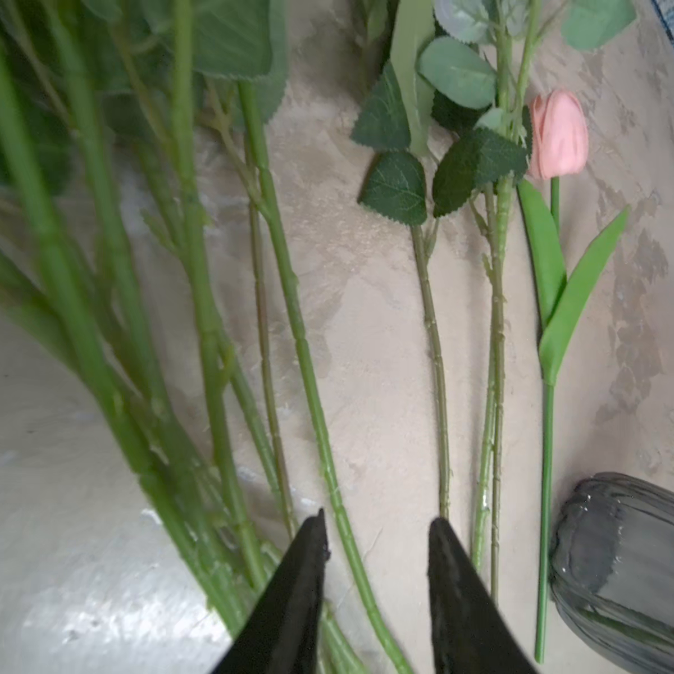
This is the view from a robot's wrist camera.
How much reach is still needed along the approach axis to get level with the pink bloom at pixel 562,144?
around 16.4 cm
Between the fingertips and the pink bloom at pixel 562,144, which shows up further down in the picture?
the fingertips
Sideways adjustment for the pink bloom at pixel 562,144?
right by 9.9 cm
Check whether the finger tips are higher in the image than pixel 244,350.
no
